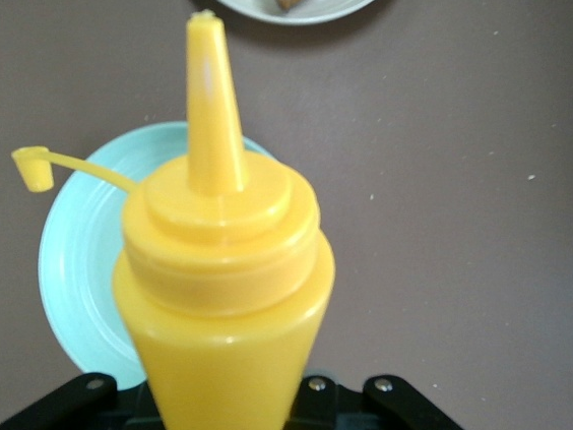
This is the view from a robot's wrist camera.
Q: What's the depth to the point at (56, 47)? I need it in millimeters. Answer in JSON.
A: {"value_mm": 310}
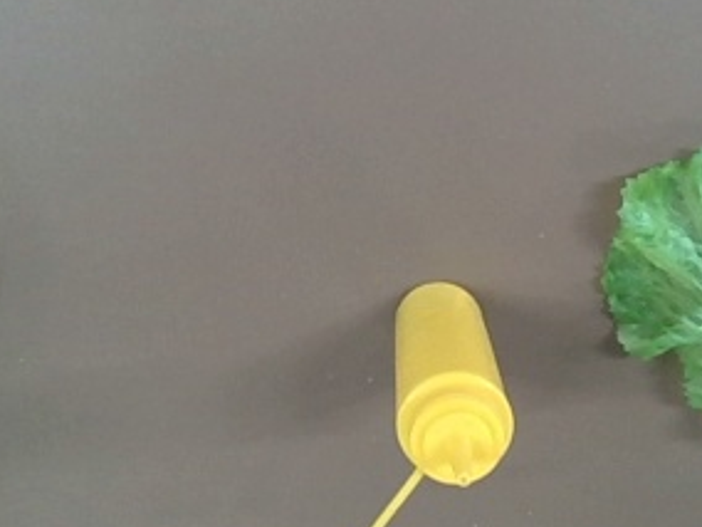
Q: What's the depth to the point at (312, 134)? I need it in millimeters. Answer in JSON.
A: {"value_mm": 499}
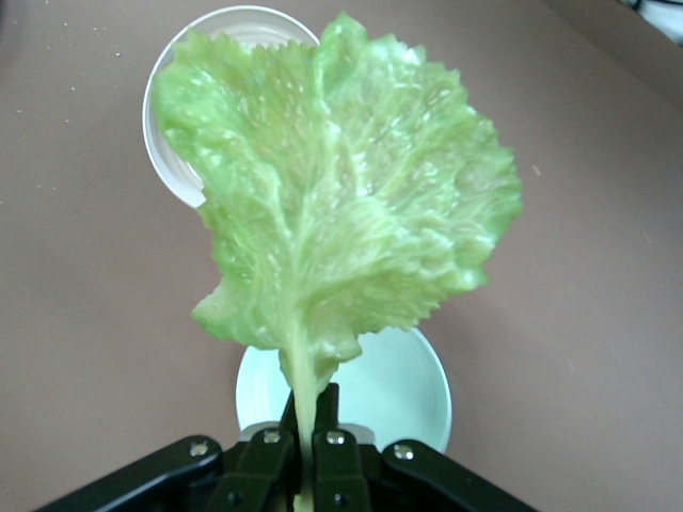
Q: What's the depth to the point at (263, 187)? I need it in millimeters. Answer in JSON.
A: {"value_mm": 125}
